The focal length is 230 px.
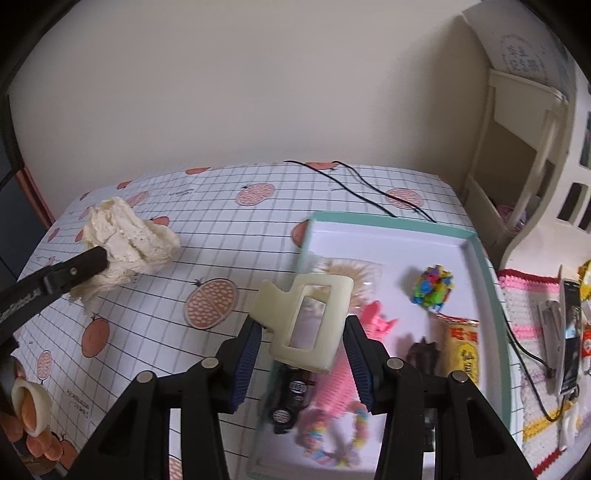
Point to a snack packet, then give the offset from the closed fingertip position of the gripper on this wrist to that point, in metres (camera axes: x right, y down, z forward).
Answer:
(462, 350), offset (0.145, 0.045, 0.024)

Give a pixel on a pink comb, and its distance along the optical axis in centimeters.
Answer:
(342,383), 15.0 centimeters

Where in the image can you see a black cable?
(356, 192)

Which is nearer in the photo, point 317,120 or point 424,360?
point 424,360

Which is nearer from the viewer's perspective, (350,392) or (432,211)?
(350,392)

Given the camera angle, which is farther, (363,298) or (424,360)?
(363,298)

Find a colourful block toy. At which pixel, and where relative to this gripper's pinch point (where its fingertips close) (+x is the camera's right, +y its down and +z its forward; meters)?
[432,288], offset (0.133, -0.008, 0.071)

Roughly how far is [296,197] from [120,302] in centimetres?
32.3

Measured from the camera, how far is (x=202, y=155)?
0.490 meters

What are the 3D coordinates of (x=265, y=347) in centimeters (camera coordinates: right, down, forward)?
(-3.3, 8.5, 20.9)

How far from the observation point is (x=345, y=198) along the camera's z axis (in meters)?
0.356

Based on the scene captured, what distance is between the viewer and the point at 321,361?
9.7 cm

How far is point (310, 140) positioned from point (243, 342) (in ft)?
1.512

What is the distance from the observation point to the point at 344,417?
158 millimetres

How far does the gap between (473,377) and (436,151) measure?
1.522 feet

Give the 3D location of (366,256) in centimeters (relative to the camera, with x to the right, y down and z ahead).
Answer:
(8.1, -0.5, 26.8)

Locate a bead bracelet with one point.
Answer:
[332,439]

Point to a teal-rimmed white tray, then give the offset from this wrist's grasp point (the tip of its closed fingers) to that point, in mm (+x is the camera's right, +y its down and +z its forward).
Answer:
[388,229], offset (115, -77, 149)

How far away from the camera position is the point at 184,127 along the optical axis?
17.08 inches

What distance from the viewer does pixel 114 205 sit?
0.405ft

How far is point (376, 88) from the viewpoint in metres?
0.332

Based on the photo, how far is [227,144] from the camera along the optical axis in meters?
0.465

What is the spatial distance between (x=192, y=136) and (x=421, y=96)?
0.524m
